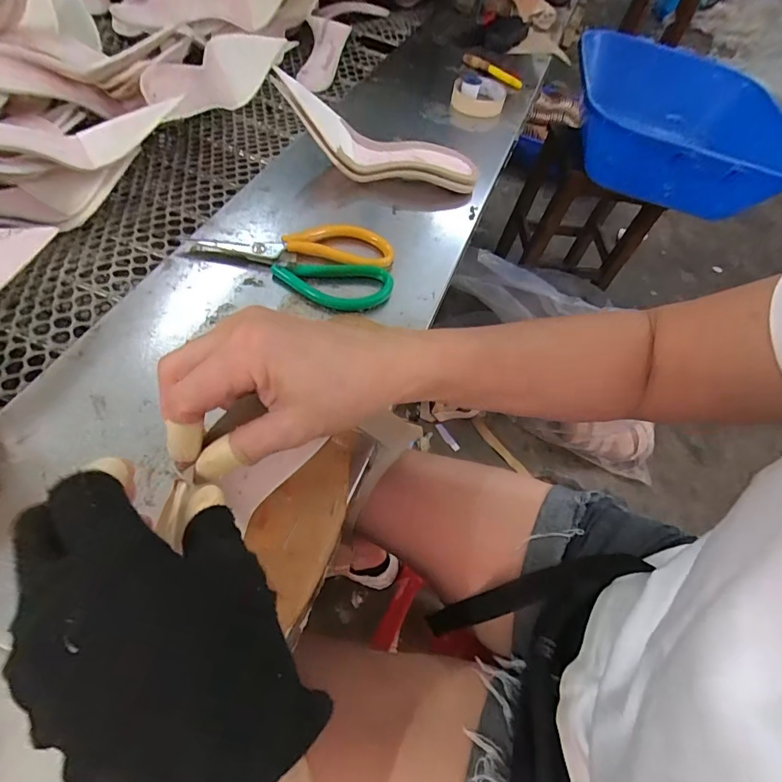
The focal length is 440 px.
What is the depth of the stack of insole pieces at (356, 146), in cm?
47.1
